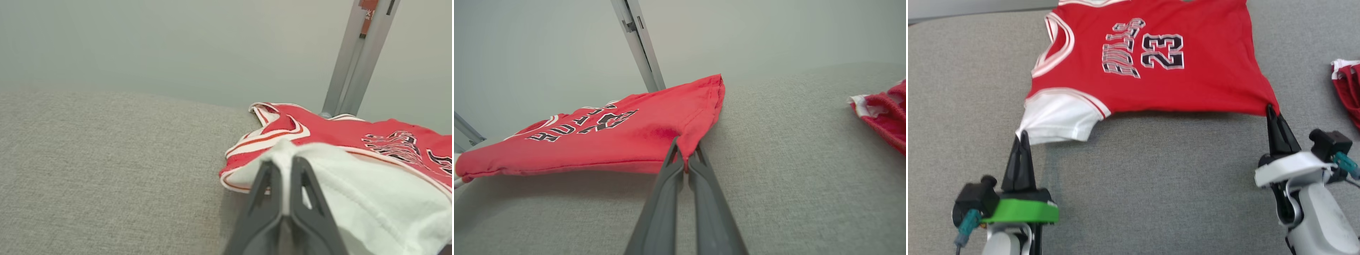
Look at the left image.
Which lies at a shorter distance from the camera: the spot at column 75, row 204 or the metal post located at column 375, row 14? spot at column 75, row 204
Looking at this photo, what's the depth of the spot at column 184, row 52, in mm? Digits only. 681
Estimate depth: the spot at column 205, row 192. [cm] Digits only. 24.7
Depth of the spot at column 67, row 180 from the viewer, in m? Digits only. 0.250
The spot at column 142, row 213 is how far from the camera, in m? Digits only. 0.226
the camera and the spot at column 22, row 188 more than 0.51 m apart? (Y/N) N.
